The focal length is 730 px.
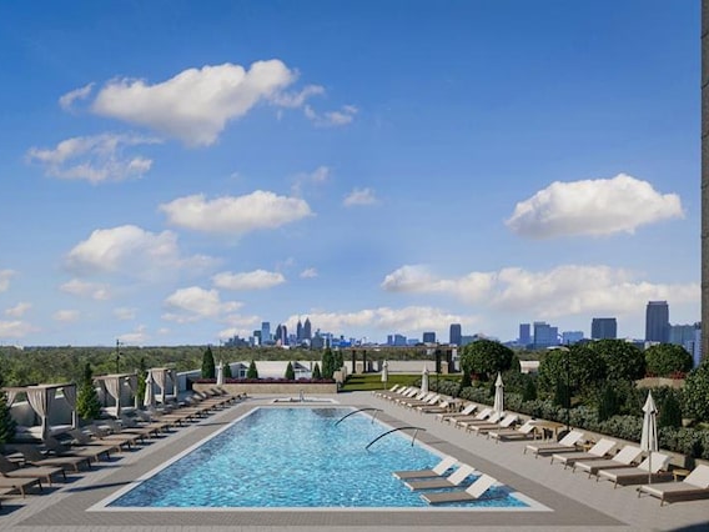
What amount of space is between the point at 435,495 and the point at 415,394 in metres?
21.3

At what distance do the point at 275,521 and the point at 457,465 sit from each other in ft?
16.0

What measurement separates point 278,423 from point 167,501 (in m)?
14.0

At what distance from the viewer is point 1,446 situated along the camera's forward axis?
18875 millimetres

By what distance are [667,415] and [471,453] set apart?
4.98m

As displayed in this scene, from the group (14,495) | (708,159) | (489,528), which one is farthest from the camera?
(708,159)

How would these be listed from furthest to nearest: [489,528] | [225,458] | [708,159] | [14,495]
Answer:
[708,159]
[225,458]
[14,495]
[489,528]

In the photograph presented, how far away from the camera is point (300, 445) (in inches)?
865

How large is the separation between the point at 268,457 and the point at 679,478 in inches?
396

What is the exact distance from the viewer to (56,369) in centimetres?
5077

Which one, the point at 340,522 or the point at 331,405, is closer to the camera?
the point at 340,522

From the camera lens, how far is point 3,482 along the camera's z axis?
14.0m

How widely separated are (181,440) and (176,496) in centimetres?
823

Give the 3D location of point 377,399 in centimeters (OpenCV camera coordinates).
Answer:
(117, 676, 3701)

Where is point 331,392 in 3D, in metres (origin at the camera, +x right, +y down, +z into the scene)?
(-1.28, 7.00, 40.21)

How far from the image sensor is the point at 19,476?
14676 millimetres

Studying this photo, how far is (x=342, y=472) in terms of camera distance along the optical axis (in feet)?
56.5

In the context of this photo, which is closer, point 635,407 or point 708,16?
point 635,407

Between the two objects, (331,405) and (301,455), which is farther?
(331,405)

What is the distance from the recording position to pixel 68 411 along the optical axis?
2404 cm

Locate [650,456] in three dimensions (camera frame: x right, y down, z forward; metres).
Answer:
(5.97, 3.84, 14.70)

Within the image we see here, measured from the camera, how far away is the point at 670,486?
13.9 meters

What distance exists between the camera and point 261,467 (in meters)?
17.9
